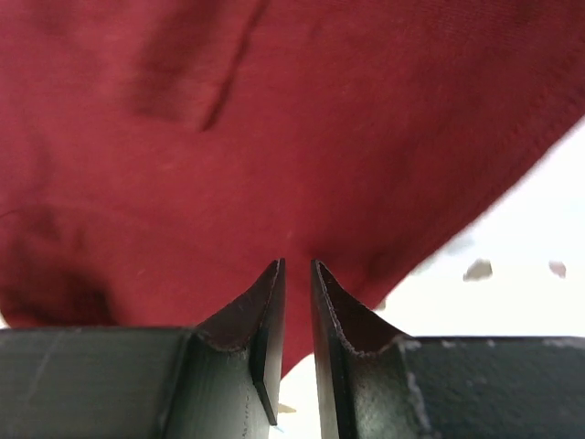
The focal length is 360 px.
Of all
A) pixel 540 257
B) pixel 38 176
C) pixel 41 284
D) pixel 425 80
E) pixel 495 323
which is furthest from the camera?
pixel 41 284

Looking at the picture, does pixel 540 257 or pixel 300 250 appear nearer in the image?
pixel 540 257

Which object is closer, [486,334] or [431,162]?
[431,162]

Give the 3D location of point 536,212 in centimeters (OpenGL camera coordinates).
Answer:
(7.8, 0.4, -11.8)

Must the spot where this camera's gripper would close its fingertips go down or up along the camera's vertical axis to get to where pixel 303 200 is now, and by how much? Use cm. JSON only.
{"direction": "up", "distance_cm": 2.7}

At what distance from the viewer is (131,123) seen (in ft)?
0.47

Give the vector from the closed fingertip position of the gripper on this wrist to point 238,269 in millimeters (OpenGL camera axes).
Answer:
(-29, -4, -26)

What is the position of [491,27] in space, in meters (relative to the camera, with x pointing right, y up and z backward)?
(0.050, 0.051, -0.092)

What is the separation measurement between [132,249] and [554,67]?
18.7cm

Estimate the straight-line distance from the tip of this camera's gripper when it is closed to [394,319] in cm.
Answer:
5.7

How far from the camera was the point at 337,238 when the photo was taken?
0.14 m

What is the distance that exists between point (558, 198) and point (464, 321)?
6.7 centimetres

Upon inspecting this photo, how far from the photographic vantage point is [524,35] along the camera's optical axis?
92 mm

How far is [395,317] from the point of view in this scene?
0.553 ft

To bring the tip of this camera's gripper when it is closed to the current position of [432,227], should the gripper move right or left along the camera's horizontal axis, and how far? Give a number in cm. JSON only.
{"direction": "right", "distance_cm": 5.0}

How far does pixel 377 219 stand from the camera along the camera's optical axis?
0.14 m

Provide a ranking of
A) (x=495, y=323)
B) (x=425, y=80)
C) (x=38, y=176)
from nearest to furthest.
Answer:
(x=425, y=80)
(x=495, y=323)
(x=38, y=176)

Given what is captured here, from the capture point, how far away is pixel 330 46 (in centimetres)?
10.4

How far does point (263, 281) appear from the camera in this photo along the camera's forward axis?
11.7 centimetres

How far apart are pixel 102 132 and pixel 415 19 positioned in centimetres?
12.8

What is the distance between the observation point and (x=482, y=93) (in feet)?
0.34

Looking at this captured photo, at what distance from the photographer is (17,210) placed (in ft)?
0.62

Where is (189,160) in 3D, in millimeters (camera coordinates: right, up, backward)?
(-44, 26, -145)

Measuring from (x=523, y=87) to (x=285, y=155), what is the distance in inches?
2.98

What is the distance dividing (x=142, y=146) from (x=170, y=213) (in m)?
0.03

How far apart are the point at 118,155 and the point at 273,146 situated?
0.07 metres
